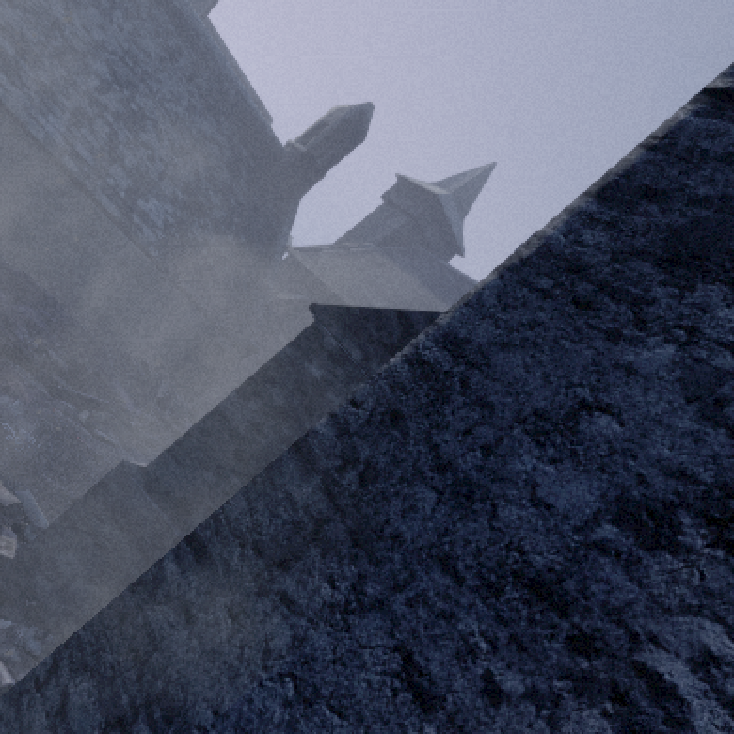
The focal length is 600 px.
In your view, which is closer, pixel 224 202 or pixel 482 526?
pixel 482 526

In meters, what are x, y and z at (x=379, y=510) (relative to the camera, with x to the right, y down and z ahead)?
(0.05, 0.54, 2.19)

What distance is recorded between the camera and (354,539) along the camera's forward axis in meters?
2.16

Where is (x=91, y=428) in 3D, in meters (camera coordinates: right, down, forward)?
(-5.51, 1.31, 12.35)

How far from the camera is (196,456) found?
20.4 feet

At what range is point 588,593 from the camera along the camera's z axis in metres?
1.64

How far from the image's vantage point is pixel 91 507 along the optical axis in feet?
20.3

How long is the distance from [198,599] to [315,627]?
596 millimetres

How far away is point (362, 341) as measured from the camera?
6308 millimetres

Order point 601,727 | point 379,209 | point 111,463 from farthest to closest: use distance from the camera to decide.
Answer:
point 379,209
point 111,463
point 601,727

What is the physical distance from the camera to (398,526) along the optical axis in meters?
2.10

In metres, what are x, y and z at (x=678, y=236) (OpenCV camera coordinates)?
(1.20, -0.49, 2.34)

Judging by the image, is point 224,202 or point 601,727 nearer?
point 601,727

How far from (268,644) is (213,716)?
0.29 m

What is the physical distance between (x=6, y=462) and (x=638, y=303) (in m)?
9.05

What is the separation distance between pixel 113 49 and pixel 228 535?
20.2 meters

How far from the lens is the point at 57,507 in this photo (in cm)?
864

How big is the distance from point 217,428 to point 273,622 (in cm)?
434

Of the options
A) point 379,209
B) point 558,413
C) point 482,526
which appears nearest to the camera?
point 482,526

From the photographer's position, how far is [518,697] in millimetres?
1547

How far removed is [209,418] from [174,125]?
1696cm

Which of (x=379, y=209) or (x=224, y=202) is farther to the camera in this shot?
(x=379, y=209)

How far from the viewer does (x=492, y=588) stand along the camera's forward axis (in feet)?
5.86
